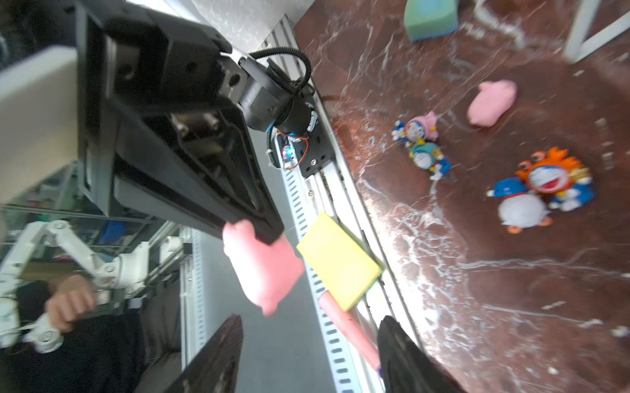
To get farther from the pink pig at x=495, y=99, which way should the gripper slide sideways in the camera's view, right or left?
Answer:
Left
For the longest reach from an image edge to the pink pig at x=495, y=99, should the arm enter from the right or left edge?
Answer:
Left
